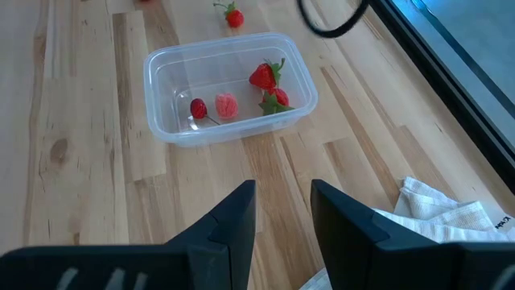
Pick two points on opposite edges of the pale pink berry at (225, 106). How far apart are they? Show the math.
True size ≈ 2.7 cm
Opposite edges: (215, 108), (238, 104)
Size in pixels = √((238 - 215)² + (108 - 104)²) = 23 px
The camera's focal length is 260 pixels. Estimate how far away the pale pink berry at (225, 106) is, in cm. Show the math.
Distance = focal length × true size / size in pixels = 260 × 2.7 / 23 = 30.5 cm
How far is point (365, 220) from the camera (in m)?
0.069
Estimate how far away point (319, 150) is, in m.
0.306
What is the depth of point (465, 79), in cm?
128.6
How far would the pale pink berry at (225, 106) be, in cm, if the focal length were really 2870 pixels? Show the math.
Distance = focal length × true size / size in pixels = 2870 × 2.7 / 23 = 336.9 cm
